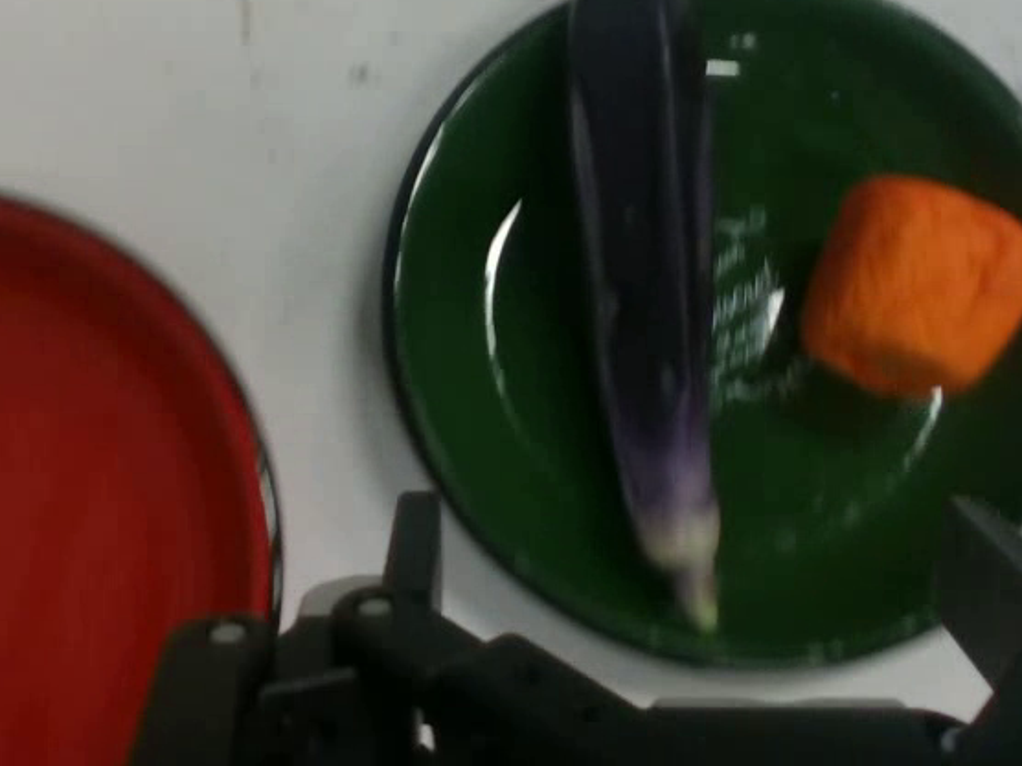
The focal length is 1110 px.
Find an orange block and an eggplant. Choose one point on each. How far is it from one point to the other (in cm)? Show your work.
Orange block: at (918, 283), depth ≈ 31.3 cm
Eggplant: at (647, 287), depth ≈ 31.5 cm
Gap in the image plane ≈ 7.5 cm
Depth gap = 31.5 - 31.3 = 0.2 cm
Distance = sqrt(gap in the image plane^2 + depth gap^2) = sqrt(7.5^2 + 0.2^2) = 7.5 cm
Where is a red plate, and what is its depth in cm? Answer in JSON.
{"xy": [59, 473], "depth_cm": 34.9}
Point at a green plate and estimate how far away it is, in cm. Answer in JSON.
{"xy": [464, 344], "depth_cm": 35.6}
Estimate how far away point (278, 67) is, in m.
0.392
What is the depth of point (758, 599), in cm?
33.6
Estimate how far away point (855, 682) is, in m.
0.345
